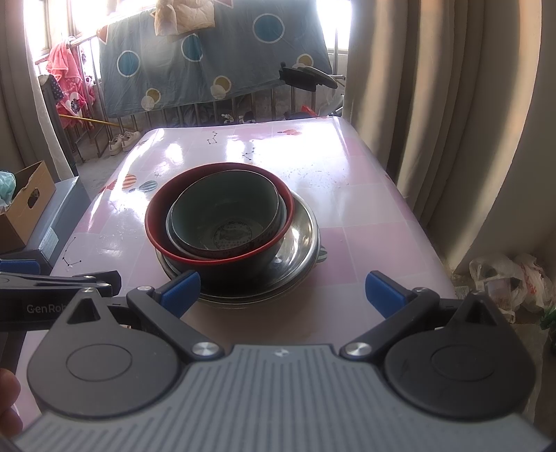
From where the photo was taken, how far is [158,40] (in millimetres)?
1451

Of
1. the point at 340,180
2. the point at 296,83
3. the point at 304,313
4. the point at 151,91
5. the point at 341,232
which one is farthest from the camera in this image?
the point at 151,91

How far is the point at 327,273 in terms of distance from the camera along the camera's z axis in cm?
35.0

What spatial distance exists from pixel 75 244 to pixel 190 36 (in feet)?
5.61

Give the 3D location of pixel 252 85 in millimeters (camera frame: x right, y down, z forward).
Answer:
(-215, -928, 1715)

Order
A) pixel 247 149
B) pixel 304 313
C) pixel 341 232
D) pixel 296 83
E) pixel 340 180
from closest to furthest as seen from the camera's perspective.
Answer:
pixel 304 313 < pixel 341 232 < pixel 340 180 < pixel 247 149 < pixel 296 83

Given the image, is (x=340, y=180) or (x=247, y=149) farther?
(x=247, y=149)

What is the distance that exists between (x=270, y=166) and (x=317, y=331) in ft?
1.23

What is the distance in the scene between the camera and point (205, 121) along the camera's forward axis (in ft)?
6.41

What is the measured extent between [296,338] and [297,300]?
53 mm

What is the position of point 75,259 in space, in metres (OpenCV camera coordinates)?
(-0.382, 0.082, 0.366)

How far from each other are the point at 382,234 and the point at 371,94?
55.9 cm

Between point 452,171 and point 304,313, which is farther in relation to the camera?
point 452,171

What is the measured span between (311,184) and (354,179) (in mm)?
89

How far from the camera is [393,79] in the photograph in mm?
658

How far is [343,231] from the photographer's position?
0.41 meters

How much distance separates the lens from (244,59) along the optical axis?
1592mm

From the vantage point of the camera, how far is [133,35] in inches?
55.08

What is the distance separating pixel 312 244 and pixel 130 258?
0.29 metres

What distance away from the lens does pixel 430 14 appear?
456 mm

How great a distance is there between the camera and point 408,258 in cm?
34.7

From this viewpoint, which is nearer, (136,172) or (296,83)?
(136,172)

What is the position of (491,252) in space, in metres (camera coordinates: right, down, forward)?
(0.808, 0.146, 0.764)
